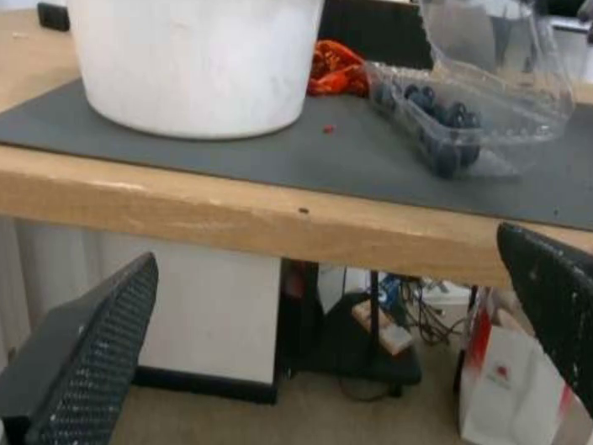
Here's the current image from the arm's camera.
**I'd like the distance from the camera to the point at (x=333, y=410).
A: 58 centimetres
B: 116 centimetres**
B

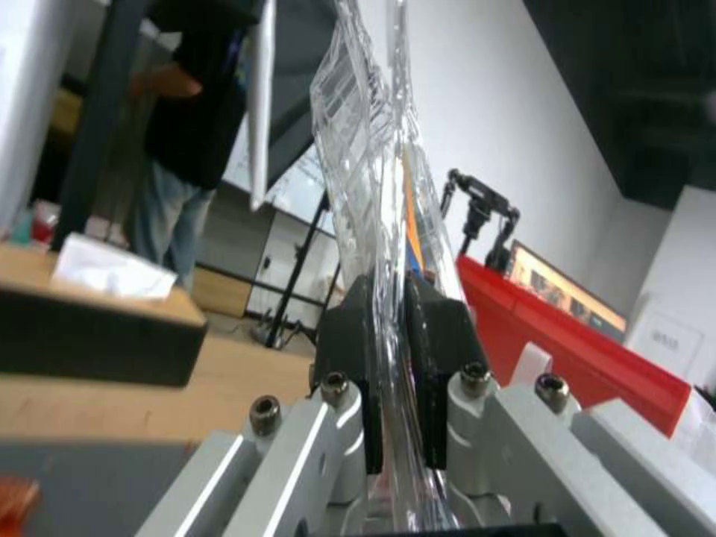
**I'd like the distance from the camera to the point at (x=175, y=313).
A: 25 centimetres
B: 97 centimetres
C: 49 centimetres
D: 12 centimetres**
C

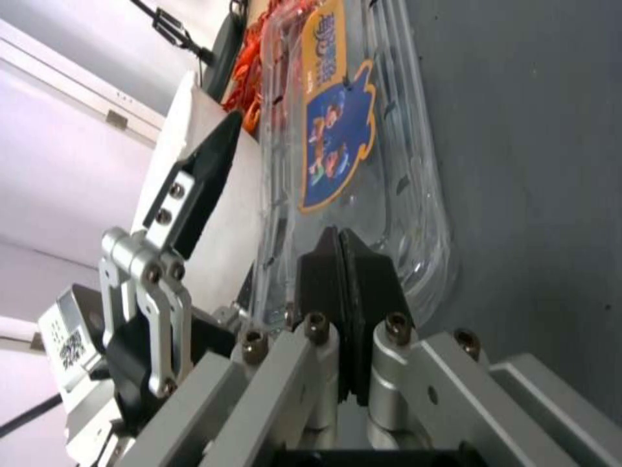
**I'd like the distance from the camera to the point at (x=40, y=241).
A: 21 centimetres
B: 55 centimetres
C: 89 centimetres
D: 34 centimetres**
C

